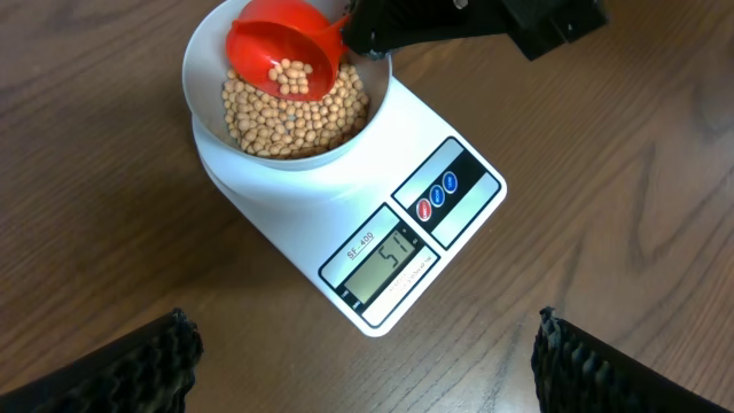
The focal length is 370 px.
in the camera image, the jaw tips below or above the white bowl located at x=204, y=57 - below
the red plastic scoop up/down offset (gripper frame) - 70mm up
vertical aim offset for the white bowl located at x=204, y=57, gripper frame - 55mm up
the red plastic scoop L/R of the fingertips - left
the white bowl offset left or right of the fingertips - 98mm left
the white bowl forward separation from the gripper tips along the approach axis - 165mm
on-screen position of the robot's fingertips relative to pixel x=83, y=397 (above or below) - above
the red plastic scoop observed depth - 204mm
